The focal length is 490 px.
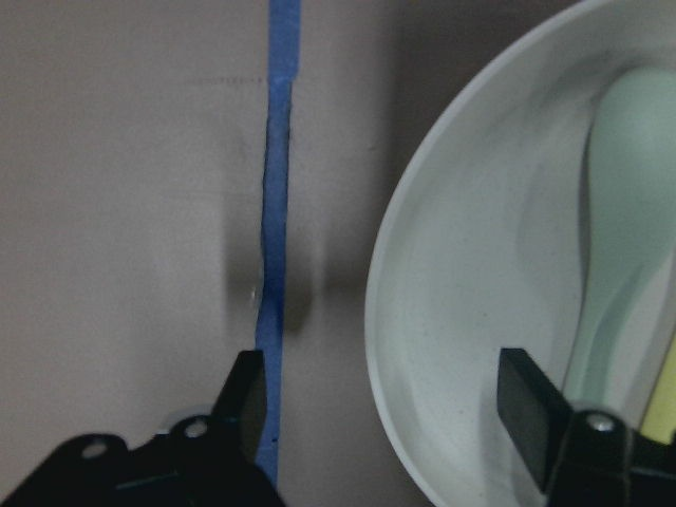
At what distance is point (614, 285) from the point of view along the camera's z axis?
179 millimetres

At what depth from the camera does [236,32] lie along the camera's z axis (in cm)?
15.6

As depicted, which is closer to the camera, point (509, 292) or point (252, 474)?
point (252, 474)

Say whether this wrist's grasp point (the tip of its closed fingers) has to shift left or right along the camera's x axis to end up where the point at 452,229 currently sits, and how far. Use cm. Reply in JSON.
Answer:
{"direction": "right", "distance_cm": 2.5}

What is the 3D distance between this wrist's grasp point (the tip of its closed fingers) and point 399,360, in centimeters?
2.6

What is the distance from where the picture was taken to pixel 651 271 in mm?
178

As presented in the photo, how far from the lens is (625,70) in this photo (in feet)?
0.525

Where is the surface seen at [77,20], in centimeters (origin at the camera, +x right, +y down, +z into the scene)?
(-8.4, -7.2, 15.4)

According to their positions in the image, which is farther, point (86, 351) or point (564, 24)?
point (86, 351)

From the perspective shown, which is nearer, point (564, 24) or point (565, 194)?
point (564, 24)

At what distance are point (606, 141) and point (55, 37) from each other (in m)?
0.182

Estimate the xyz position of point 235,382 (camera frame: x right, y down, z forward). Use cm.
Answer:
(-2.9, 3.4, 12.7)

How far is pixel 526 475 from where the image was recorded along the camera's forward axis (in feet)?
0.650

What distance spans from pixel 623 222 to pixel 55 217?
197mm

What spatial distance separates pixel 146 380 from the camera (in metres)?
0.185

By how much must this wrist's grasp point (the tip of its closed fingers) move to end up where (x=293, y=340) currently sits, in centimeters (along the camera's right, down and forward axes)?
(-3.1, -0.6, 2.3)

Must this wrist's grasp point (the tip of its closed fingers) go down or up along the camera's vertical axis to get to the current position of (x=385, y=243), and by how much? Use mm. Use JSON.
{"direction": "up", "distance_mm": 41}

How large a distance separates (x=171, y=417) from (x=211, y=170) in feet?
0.295

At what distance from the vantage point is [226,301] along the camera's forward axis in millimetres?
178

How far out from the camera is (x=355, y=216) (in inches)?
6.72

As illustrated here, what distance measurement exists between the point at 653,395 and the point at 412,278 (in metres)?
0.097

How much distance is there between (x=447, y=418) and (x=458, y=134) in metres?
0.107

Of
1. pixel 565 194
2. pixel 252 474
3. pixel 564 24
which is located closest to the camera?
pixel 252 474

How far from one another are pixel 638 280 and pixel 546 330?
37mm

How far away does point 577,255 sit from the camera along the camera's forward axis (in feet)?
0.576

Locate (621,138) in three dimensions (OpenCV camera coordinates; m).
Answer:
(0.092, -0.038, 0.165)

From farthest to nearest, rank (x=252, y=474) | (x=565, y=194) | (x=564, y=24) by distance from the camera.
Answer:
(x=565, y=194) → (x=564, y=24) → (x=252, y=474)
